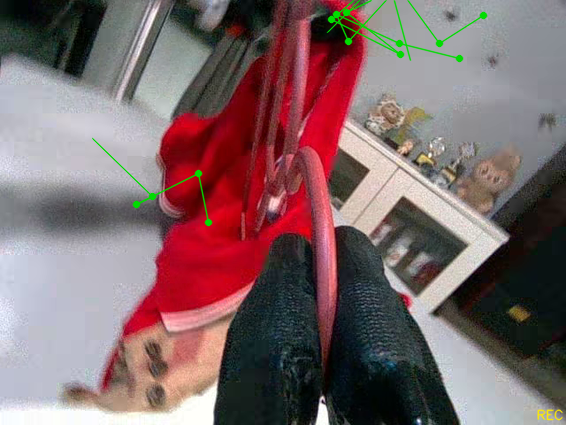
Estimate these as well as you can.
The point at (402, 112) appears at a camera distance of one hundred thirty-nine centimetres.
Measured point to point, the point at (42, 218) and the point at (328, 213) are thirty-five centimetres apart.
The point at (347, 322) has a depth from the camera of six centimetres.
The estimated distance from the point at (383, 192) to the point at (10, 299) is one hundred one centimetres.
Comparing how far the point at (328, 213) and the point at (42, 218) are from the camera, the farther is the point at (42, 218).
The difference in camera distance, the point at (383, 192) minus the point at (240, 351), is one hundred six centimetres.
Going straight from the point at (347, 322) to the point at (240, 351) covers two centimetres.
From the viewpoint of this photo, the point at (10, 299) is twenty-six centimetres away.
